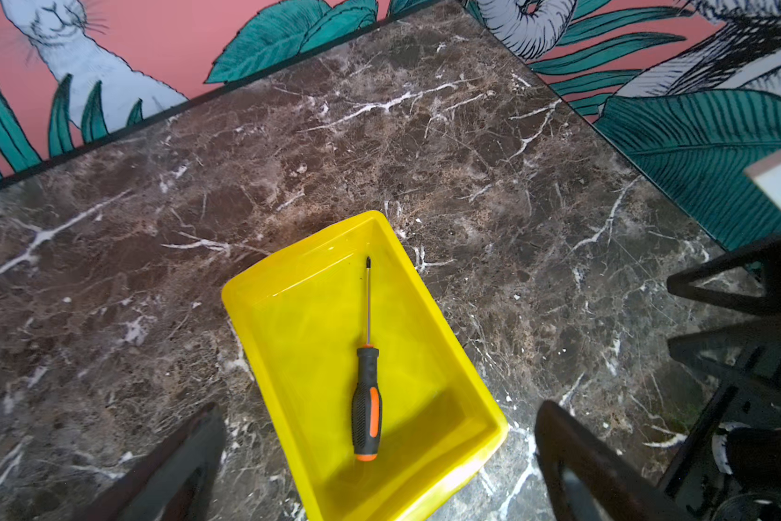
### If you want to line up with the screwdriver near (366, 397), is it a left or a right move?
left

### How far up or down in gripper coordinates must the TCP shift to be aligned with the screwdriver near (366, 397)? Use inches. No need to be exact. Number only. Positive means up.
-7

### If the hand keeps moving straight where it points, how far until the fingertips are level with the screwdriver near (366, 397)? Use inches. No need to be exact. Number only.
6

